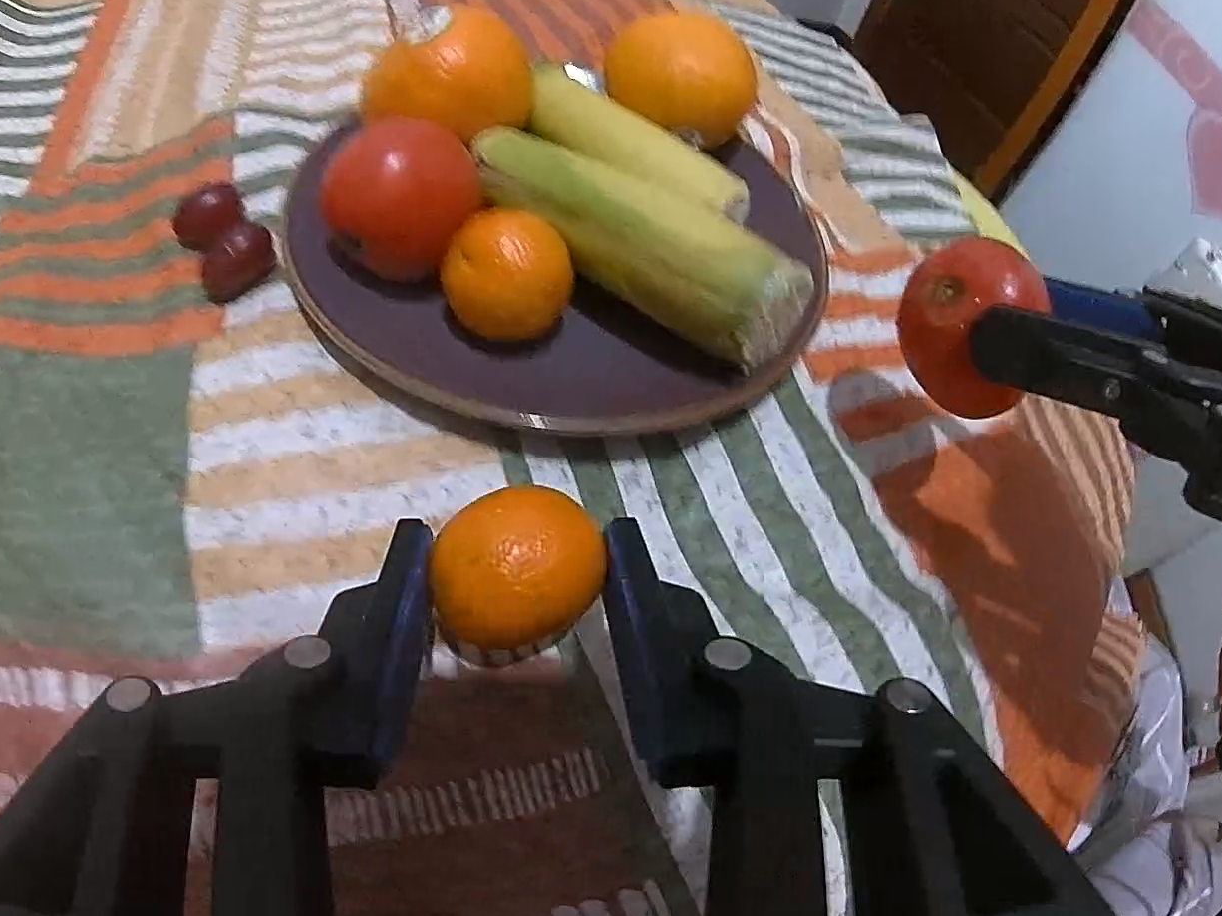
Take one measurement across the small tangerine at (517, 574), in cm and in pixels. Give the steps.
Real span: about 3.0 cm
Opposite edges: (484, 496), (548, 648)
Apparent span = sqrt((548 - 484)^2 + (648 - 496)^2) = 165 px
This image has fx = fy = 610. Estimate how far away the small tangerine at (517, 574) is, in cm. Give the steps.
Depth = focal length * real span / apparent span = 610 * 3.0 / 165 = 11.1 cm
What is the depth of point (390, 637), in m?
0.083
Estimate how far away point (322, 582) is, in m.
0.136
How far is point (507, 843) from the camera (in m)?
0.099
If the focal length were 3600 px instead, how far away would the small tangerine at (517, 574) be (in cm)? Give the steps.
Depth = focal length * real span / apparent span = 3600 * 3.0 / 165 = 65.5 cm
